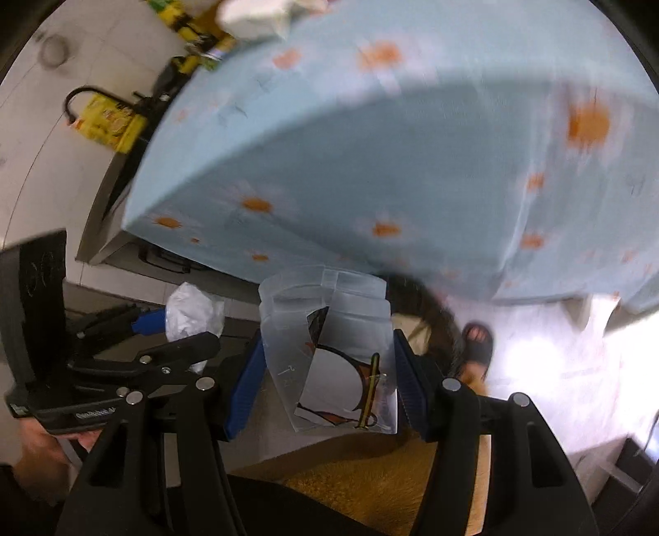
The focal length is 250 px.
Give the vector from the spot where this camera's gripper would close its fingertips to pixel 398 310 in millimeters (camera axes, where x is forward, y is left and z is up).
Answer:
(330, -133, -32)

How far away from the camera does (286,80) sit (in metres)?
0.101

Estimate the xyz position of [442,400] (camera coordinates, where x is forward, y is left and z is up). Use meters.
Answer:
(0.068, -0.037, -0.041)

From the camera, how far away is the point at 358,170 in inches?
4.62

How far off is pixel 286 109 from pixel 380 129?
0.041 metres

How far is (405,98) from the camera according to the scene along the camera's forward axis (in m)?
0.070

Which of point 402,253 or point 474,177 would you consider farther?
point 402,253

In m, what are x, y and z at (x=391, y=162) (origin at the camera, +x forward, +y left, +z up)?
(0.108, -0.030, 0.052)

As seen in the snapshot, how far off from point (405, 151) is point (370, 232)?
10.0 cm

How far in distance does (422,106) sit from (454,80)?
1.7 cm

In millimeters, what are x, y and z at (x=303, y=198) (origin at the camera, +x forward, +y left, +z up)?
(151, 14, 46)

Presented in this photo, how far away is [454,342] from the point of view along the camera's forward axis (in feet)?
1.058

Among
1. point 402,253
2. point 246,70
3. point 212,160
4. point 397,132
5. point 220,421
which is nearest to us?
point 220,421

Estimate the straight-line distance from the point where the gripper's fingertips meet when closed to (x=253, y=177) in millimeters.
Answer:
99

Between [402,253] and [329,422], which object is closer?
[329,422]

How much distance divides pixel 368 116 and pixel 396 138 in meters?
0.017

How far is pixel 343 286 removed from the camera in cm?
8.7

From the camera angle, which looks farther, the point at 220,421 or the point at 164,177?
the point at 164,177

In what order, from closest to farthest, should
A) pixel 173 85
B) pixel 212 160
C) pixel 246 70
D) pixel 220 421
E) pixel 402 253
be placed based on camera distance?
1. pixel 220 421
2. pixel 212 160
3. pixel 246 70
4. pixel 402 253
5. pixel 173 85

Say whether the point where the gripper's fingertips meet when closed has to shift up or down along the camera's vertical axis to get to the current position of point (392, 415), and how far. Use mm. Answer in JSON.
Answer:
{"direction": "down", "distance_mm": 29}

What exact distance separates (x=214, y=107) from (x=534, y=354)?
0.829m

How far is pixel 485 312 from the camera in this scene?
60.0 cm

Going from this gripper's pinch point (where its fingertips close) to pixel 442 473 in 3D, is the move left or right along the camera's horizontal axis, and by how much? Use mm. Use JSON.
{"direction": "right", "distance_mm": 26}

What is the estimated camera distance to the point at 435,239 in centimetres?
18.9

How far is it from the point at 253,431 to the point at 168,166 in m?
1.167

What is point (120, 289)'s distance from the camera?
56.6cm

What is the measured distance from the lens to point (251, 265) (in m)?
0.337
